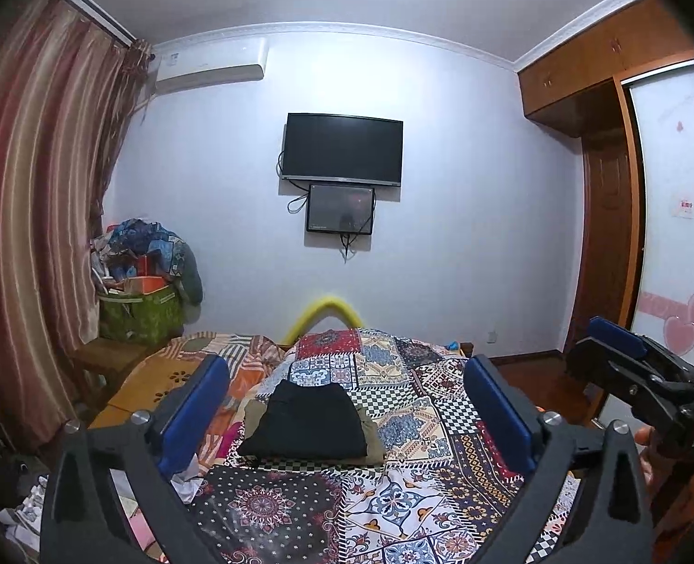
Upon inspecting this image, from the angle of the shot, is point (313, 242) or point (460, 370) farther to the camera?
point (313, 242)

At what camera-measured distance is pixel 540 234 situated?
187.5 centimetres

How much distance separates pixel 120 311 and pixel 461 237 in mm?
2211

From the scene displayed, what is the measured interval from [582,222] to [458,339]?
5.229ft

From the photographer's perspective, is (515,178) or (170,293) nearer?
(170,293)

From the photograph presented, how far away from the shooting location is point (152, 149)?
5.019 ft

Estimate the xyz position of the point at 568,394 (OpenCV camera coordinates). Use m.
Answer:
(1.600, 0.820, 1.476)

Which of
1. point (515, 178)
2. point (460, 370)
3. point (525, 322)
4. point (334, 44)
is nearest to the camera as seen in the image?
point (460, 370)

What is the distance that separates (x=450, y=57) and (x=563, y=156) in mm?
1288

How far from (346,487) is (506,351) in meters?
2.090

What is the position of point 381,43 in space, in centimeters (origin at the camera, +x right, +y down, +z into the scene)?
(24.9, -172.6, 151.8)

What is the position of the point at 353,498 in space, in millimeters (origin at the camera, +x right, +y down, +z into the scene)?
(11, 406, 421)

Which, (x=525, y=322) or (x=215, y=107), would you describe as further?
(x=525, y=322)

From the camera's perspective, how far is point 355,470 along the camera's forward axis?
19.52 inches

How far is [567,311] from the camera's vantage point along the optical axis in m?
2.001

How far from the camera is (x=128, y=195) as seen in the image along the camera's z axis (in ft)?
5.123

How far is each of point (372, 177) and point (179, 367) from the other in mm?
1425

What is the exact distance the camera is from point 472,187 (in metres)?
1.765

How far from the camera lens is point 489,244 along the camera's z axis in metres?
1.850

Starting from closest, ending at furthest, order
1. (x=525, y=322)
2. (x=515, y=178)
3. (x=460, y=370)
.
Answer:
(x=460, y=370) < (x=515, y=178) < (x=525, y=322)

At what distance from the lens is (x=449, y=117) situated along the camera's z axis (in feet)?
5.454

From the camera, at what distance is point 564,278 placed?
77.64 inches

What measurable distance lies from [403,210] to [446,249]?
15.47 inches
